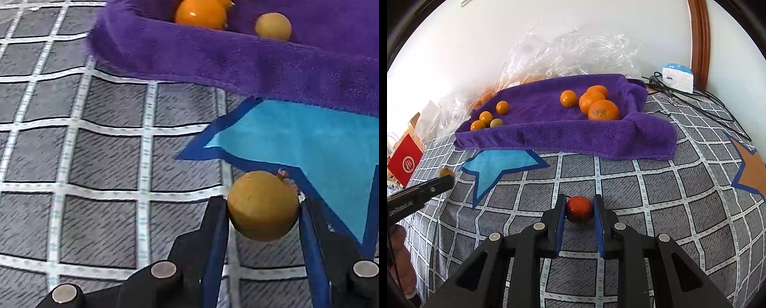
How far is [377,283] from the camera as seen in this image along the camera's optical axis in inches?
2.54

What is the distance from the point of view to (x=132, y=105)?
19.0cm

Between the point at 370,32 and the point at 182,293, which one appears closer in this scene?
the point at 182,293

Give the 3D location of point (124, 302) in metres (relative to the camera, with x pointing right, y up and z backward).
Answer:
(-0.016, -0.034, -0.070)

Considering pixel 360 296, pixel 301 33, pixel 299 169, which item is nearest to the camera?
pixel 360 296

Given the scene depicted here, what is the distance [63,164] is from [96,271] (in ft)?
0.187

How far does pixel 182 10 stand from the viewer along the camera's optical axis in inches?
7.75

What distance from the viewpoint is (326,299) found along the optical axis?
0.069 metres

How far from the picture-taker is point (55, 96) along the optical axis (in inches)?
7.41

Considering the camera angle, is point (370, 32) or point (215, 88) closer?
point (215, 88)

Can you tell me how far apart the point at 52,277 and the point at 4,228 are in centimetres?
3.7

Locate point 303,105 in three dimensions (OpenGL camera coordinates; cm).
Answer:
(6.9, 3.0, -19.1)

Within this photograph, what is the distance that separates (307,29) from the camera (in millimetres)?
228

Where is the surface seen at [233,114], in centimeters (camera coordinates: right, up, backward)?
(2.5, 2.2, -18.7)

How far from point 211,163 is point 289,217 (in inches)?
2.61

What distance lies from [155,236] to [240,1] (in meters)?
0.194

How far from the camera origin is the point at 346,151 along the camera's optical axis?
6.85 inches

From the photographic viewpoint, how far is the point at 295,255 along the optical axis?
140 millimetres

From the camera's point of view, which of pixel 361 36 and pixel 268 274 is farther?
pixel 361 36

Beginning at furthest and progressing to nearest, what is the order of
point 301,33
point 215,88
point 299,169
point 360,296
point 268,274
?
point 301,33 > point 215,88 > point 299,169 > point 268,274 > point 360,296

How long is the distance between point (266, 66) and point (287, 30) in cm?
4.9

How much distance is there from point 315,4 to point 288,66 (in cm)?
12.2

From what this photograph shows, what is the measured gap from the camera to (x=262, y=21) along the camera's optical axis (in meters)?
0.203
